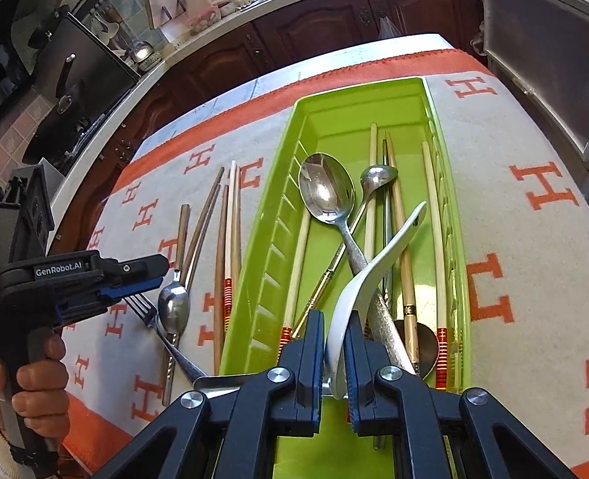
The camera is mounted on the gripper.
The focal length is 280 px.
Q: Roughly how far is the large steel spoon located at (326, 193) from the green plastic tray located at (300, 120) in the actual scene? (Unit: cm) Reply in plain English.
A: Close to 8.5 centimeters.
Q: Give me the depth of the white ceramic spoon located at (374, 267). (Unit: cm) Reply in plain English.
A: Estimated at 13.4 centimeters.
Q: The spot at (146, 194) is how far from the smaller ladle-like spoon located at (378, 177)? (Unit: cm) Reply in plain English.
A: I'd say 35.7 centimeters.
